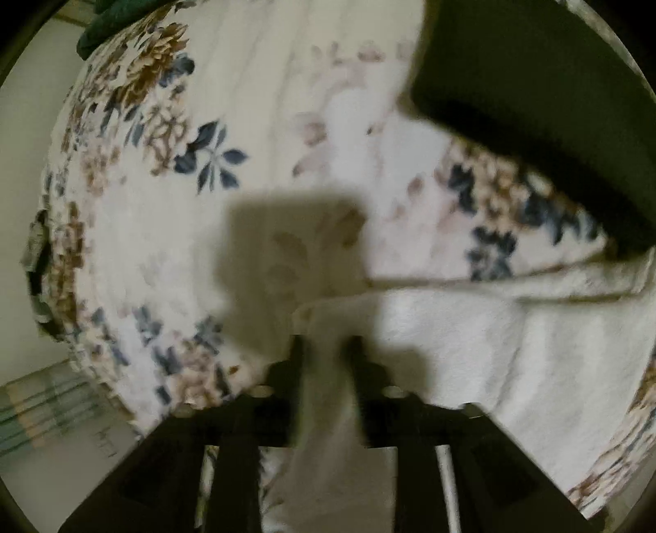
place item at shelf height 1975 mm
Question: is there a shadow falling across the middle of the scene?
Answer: yes, there is

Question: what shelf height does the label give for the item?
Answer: 1975 mm

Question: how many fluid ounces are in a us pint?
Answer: there are 16 us fluid ounces in a us pint.

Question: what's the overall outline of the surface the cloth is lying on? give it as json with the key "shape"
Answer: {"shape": "rounded"}

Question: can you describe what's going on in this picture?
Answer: a black two-fingered gripper reaches in from the bottom over a pale fabric with brown and blue-grey flowers. a plain white cloth lies beneath and beside the fingers, and a dark greenish item sits at the upper right. the view is curved at the edges, like a wide-angle lens.

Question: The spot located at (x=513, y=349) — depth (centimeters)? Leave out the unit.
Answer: 11.0

